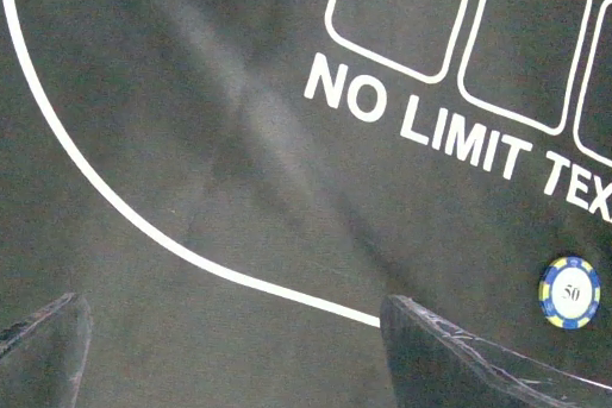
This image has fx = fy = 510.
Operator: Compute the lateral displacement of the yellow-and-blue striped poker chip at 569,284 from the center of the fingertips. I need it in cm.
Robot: My estimate is 18.6 centimeters right.
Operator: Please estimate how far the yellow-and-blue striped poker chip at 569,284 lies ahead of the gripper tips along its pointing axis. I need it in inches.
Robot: 3.2 inches or so.
